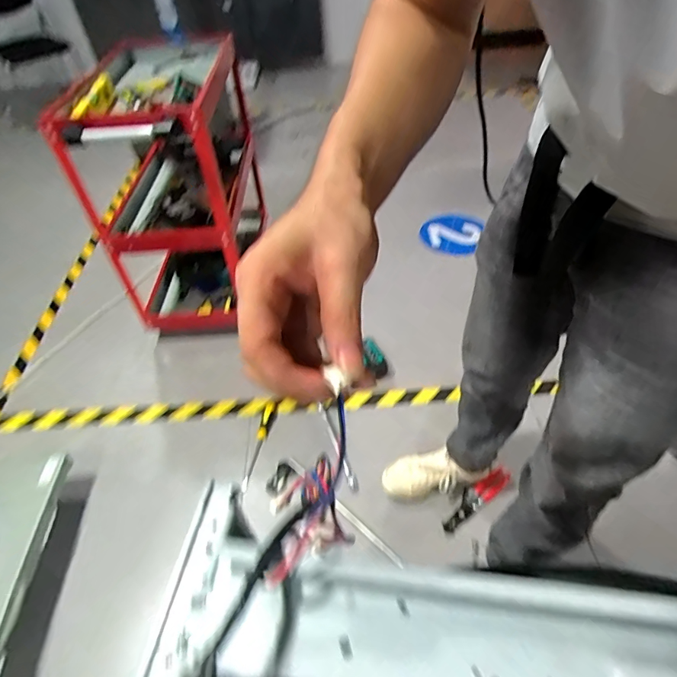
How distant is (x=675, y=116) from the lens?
19.7 cm

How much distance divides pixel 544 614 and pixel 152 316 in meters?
1.387

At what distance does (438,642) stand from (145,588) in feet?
3.534

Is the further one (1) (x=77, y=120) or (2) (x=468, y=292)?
(2) (x=468, y=292)

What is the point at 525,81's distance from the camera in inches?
44.60

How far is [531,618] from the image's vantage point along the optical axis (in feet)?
0.644

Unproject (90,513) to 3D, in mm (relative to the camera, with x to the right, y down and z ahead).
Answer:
(-580, 409, 1002)

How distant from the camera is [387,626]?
0.645 ft

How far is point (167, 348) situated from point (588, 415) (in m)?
1.171

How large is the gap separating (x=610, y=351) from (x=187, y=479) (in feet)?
3.402

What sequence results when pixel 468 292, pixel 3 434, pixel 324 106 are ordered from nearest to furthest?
pixel 3 434, pixel 468 292, pixel 324 106

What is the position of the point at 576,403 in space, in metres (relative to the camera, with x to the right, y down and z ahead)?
(0.304, 0.083, 0.547)

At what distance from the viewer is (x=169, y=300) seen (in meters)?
1.456

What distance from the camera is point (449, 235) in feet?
5.431

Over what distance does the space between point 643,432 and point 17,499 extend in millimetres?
1311

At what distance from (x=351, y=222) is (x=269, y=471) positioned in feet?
3.229

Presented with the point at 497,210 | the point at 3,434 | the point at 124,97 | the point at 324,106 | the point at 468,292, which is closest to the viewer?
the point at 497,210

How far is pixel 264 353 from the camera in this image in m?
0.198

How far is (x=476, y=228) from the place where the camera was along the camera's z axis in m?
1.697

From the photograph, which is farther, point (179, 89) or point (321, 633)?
point (179, 89)

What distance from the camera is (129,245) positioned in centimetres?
114.6

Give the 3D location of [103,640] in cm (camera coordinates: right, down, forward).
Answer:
(-51.3, 66.0, 93.6)

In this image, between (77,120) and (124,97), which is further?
(124,97)
